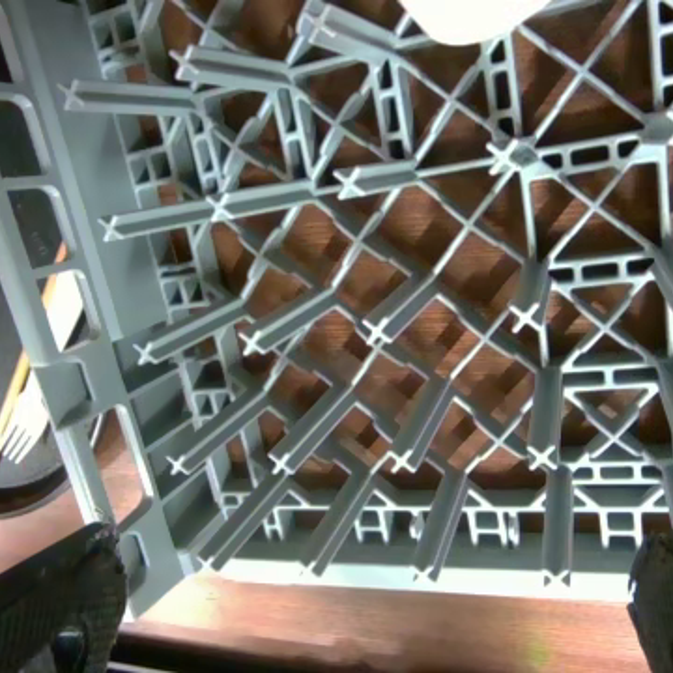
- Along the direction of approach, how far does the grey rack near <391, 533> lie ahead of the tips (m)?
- around 0.197 m
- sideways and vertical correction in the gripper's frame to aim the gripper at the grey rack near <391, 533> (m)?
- 0.006 m to the right; 0.176 m down
